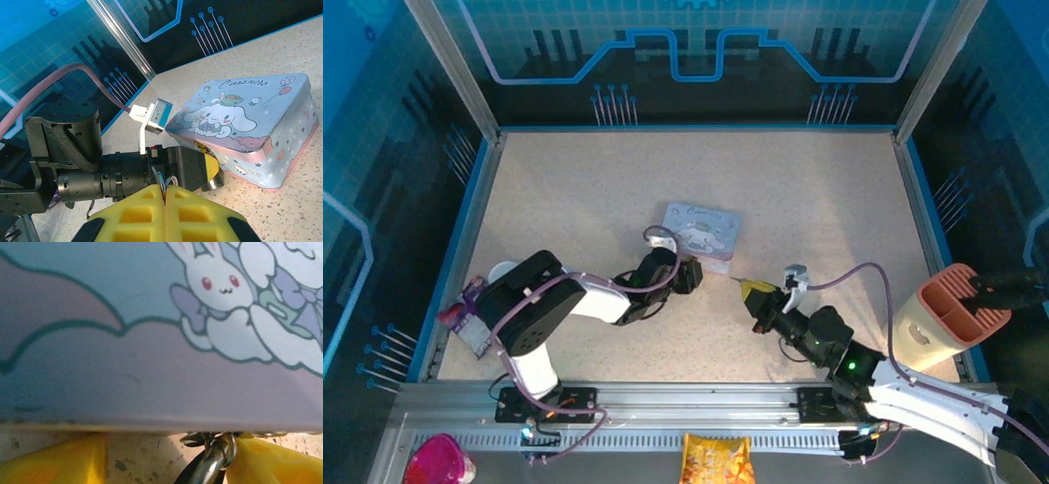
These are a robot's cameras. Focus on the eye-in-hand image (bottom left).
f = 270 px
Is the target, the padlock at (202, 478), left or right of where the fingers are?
right
